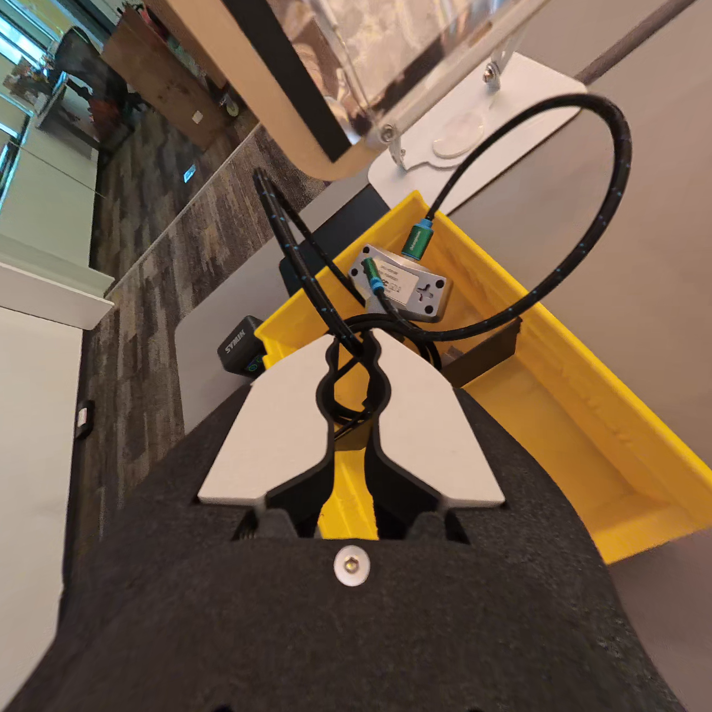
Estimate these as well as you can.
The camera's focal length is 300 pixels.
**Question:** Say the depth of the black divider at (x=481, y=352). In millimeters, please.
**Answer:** Roughly 237 mm.

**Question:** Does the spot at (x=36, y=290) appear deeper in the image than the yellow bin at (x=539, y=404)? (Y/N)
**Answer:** Y

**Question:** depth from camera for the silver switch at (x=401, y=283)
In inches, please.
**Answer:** 10.2 in from the camera.

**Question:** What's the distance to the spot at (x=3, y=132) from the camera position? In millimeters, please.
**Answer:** Maybe 3381 mm.

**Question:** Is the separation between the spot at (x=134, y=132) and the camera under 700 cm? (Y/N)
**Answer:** Y

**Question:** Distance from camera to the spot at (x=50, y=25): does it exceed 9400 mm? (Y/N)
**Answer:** N

